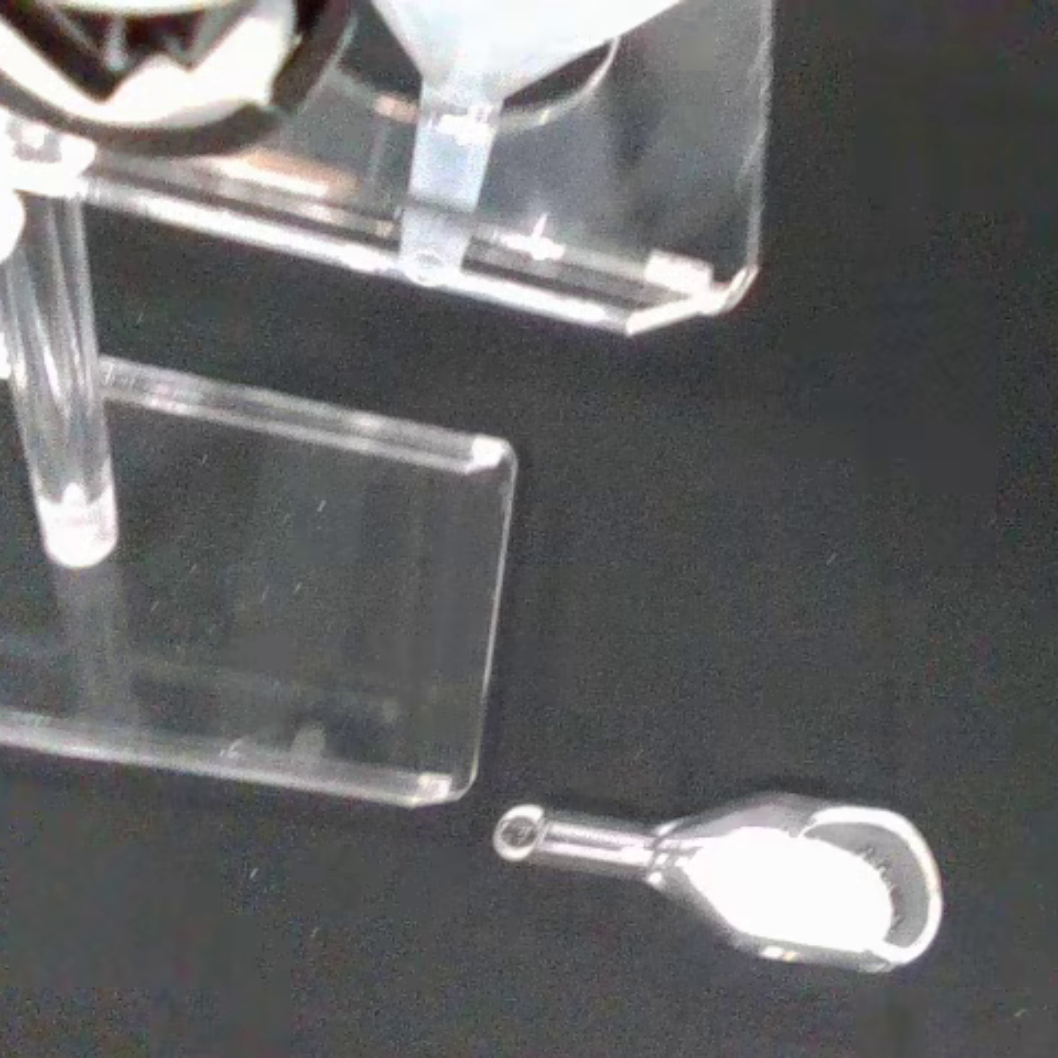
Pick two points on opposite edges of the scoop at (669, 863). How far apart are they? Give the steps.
True size ≈ 11.0 cm
Edge pixels: (491, 841), (942, 897)
Size in the image = sqrt((942 - 491)^2 + (897 - 841)^2) = 454 px
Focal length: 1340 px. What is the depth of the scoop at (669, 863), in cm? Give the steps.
Depth = focal length * true size / size in the image = 1340 * 11.0 / 454 = 32.5 cm
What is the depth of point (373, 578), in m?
0.337
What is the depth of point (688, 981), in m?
0.314
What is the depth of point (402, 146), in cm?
16.0
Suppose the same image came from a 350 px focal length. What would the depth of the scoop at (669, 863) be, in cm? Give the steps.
Depth = focal length * true size / size in the image = 350 * 11.0 / 454 = 8.5 cm
